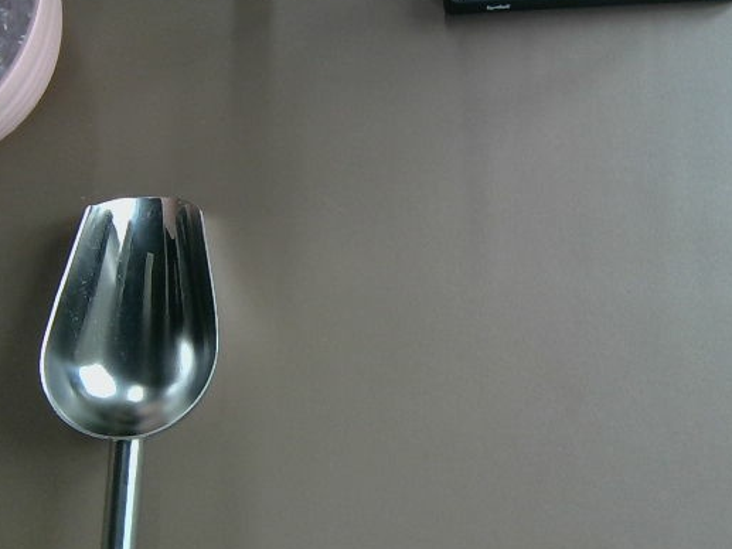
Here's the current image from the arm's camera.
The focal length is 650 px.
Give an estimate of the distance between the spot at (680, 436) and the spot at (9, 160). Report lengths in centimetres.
46.2
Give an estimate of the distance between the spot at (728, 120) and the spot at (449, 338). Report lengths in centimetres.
24.1
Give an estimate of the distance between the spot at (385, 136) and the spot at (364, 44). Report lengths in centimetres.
6.4
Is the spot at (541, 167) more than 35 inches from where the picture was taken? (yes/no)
no
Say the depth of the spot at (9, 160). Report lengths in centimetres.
41.8
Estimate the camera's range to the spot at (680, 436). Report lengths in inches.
16.4
